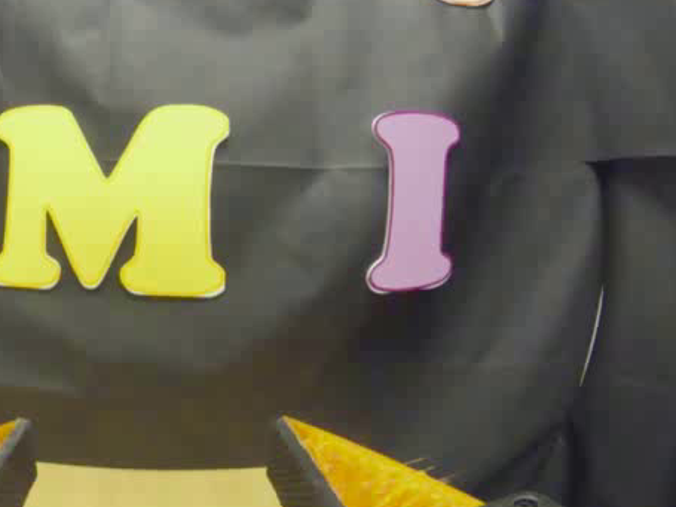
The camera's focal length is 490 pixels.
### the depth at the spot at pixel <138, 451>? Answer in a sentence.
The depth is 62.1 centimetres.

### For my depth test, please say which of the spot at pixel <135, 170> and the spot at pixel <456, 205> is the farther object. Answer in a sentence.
The spot at pixel <456, 205> is the more distant one.

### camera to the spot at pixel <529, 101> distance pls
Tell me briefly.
About 80.4 centimetres from the camera.

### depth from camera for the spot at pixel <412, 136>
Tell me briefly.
Close to 72.2 centimetres.

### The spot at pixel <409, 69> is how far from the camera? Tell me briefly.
Estimated at 72.5 centimetres.

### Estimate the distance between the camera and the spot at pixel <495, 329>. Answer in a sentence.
It's roughly 79.5 centimetres from the lens.

